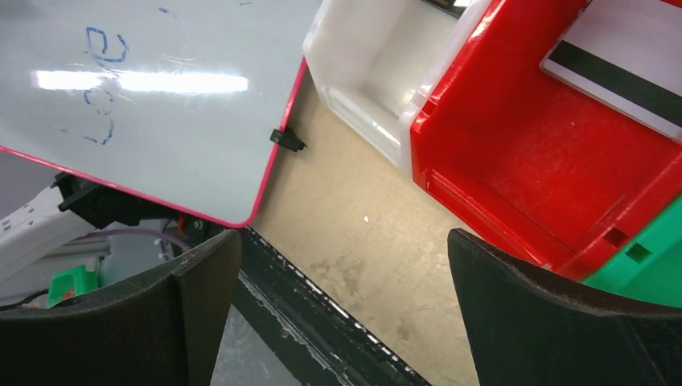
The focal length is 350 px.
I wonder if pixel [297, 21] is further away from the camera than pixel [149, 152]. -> no
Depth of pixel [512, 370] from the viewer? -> 9.2 cm
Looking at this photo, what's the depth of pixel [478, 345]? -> 11.4 cm
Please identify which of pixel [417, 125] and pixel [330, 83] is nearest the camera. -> pixel [417, 125]
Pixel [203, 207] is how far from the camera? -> 40.9 cm
